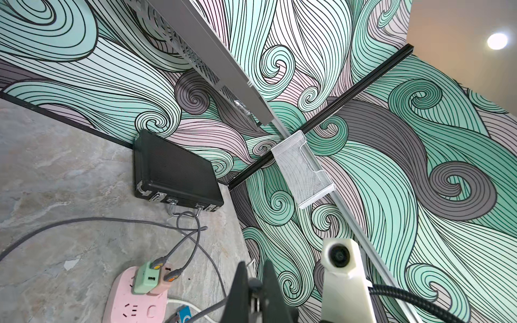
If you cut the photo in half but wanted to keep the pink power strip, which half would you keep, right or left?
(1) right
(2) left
(2)
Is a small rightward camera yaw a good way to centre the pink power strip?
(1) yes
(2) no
(2)
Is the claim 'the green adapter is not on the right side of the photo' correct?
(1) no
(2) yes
(2)
